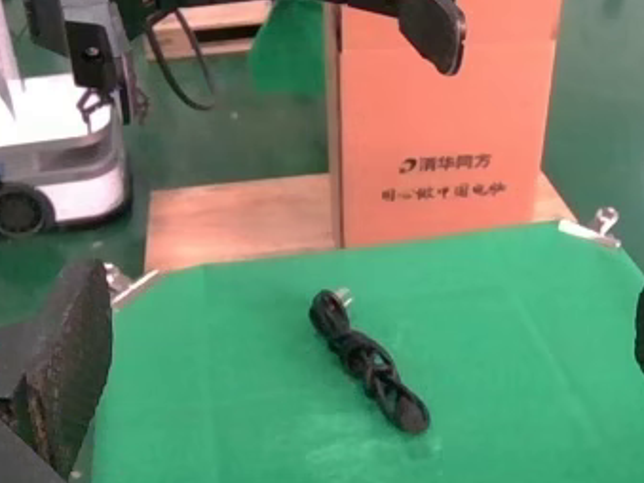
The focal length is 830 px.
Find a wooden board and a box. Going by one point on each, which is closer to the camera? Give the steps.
Wooden board: at (240, 221), depth ≈ 243.7 cm
Box: at (435, 141), depth ≈ 169.6 cm
Compare the depths: 169.6 < 243.7
Closer to the camera: box
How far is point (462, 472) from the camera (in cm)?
71.9
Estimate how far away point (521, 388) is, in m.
0.803
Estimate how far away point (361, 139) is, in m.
1.667
